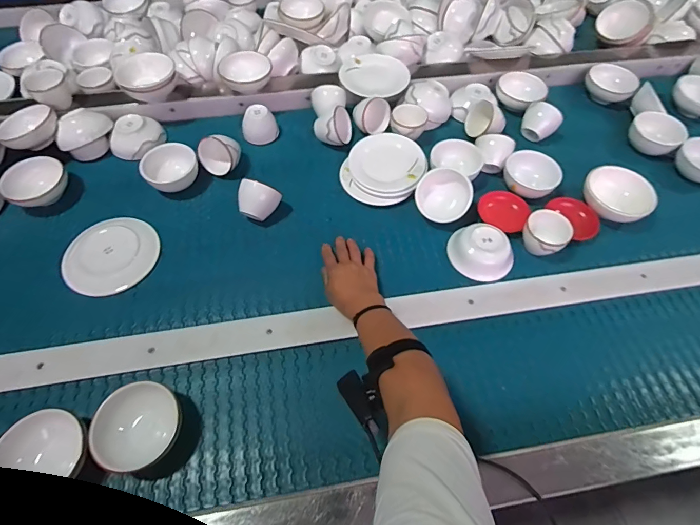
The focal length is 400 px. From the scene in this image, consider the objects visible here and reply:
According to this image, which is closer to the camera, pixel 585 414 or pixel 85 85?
pixel 585 414

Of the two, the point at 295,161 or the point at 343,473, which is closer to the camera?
the point at 343,473

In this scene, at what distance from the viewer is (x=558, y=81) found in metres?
0.923

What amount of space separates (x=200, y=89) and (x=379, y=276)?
612 millimetres

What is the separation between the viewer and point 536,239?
65.9 cm

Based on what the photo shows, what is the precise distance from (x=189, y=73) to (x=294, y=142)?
0.293 m

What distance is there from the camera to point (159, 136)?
0.799 metres

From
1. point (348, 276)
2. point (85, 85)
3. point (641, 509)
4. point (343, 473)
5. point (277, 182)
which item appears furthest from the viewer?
point (641, 509)

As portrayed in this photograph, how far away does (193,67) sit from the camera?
87.0cm

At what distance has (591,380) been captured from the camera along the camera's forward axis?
1.938 feet

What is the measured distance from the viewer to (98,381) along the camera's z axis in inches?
22.39

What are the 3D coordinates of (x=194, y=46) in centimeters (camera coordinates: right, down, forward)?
(-34.0, -47.2, 86.5)

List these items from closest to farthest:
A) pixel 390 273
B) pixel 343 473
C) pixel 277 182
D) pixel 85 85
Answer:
pixel 343 473 → pixel 390 273 → pixel 277 182 → pixel 85 85

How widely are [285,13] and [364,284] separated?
778mm

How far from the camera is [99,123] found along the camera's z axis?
2.544ft

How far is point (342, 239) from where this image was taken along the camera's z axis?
69.6 cm

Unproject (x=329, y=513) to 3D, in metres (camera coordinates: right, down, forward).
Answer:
(-0.024, 0.291, 0.458)

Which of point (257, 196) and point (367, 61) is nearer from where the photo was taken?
point (257, 196)

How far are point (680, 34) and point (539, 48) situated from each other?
0.354m

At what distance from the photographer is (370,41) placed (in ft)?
3.105

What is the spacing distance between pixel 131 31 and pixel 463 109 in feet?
2.420

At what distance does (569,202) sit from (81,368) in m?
0.849

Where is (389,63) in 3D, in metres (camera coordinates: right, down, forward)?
(0.087, -0.441, 0.877)
